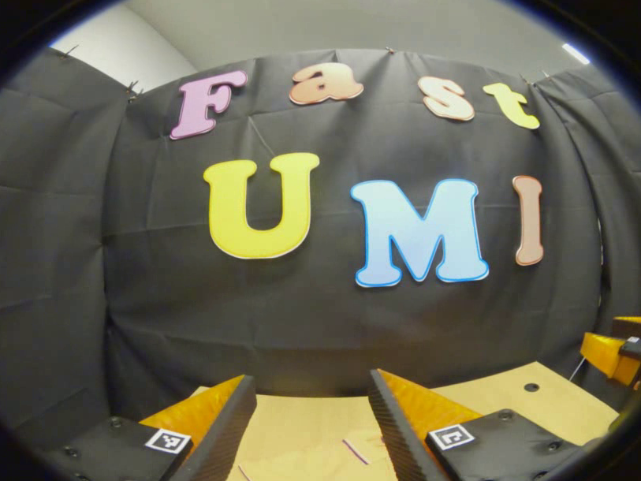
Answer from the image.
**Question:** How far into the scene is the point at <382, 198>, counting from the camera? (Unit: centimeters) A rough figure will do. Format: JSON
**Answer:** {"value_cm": 69}

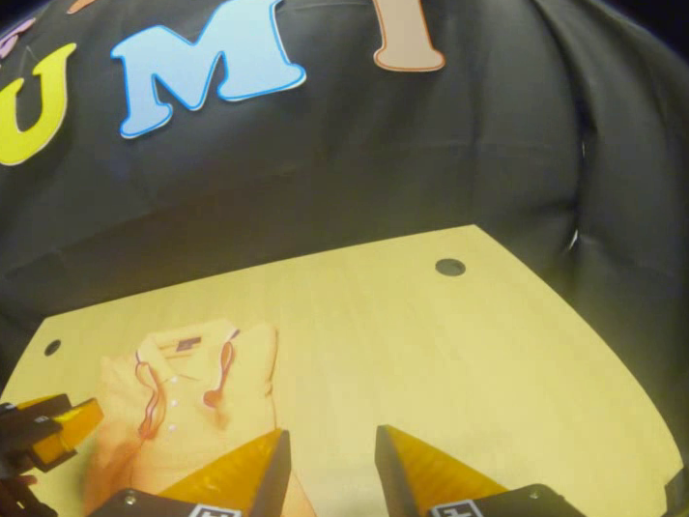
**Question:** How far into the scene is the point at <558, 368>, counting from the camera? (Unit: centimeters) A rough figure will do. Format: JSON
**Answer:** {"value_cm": 29}

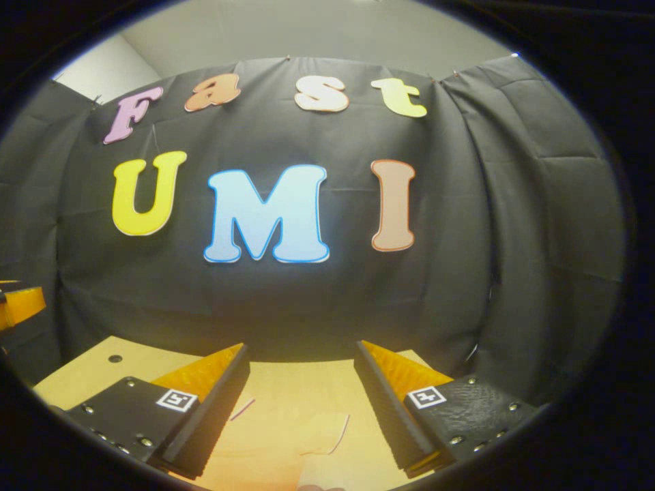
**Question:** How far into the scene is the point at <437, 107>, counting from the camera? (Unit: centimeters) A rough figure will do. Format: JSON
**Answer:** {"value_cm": 77}

